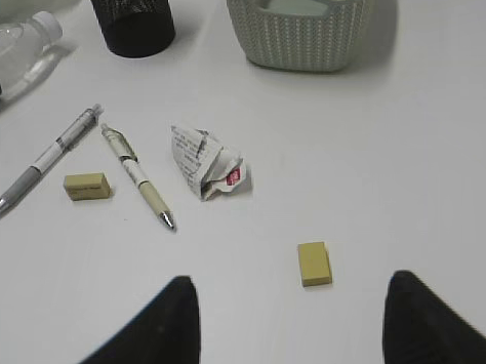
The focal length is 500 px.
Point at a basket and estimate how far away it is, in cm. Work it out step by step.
Location: (294, 26)
Endpoints: (234, 26), (367, 26)
Apparent span = 367 - 234 = 133 px
Real span: about 13.2 cm
Distance = focal length * real span / apparent span = 500 * 13.2 / 133 = 49.6 cm
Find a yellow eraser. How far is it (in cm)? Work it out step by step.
Location: (313, 254)
Endpoints: (312, 243), (317, 284)
Apparent span = sqrt((317 - 312)^2 + (284 - 243)^2) = 41 px
Real span: about 3.2 cm
Distance = focal length * real span / apparent span = 500 * 3.2 / 41 = 39.0 cm
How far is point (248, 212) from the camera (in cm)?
41.9
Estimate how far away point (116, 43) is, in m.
0.55
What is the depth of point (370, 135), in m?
0.47
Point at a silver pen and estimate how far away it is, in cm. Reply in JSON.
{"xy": [87, 119], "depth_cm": 48.2}
